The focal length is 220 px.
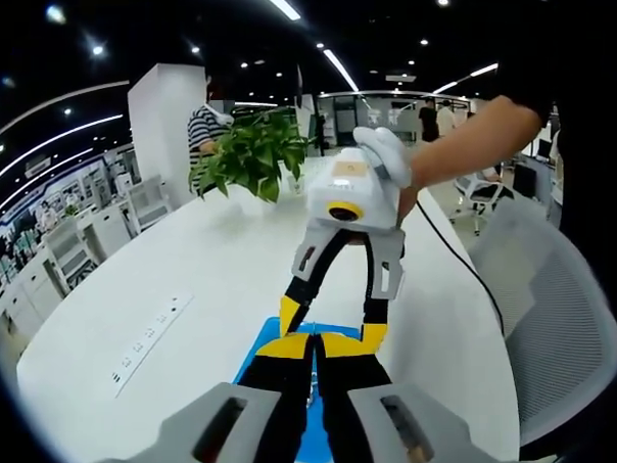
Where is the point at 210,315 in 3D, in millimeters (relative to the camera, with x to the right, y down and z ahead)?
(-178, 151, 342)

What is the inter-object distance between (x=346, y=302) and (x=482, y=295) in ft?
0.845

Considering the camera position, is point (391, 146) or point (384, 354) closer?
point (391, 146)

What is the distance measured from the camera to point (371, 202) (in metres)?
0.143

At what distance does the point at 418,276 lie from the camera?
0.367 metres

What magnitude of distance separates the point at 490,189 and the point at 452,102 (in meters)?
4.781

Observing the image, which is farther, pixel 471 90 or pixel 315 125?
pixel 471 90

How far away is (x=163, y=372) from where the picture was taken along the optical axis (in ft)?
0.739

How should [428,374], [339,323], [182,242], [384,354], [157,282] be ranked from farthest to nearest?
[182,242] > [157,282] > [339,323] > [384,354] > [428,374]

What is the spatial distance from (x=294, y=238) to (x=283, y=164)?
24.6 centimetres

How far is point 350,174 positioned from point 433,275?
0.327m

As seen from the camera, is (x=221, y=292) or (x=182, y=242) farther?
(x=182, y=242)

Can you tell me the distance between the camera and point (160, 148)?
244.2 cm

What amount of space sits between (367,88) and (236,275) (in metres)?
6.433

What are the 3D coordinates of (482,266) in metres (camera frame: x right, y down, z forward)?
(0.366, 0.071, 0.341)

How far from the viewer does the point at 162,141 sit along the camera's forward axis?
2.391 meters

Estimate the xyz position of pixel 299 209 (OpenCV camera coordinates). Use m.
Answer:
(-0.030, -0.077, 0.738)

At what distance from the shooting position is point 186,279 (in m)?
0.444

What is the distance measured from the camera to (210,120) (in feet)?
3.944

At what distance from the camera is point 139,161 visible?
8.550 ft

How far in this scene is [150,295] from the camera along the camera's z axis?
0.393m

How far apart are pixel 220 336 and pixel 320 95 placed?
6496 millimetres

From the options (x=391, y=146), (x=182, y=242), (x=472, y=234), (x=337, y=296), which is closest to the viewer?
(x=391, y=146)
